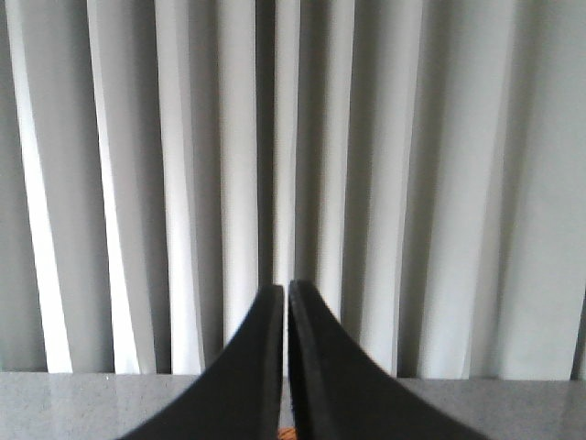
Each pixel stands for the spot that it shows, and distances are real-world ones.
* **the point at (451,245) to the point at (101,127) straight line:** 566 mm
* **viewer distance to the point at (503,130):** 674 mm
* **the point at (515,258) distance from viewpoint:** 744 mm
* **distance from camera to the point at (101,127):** 664 mm
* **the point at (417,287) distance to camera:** 760 mm
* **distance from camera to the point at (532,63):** 669 mm
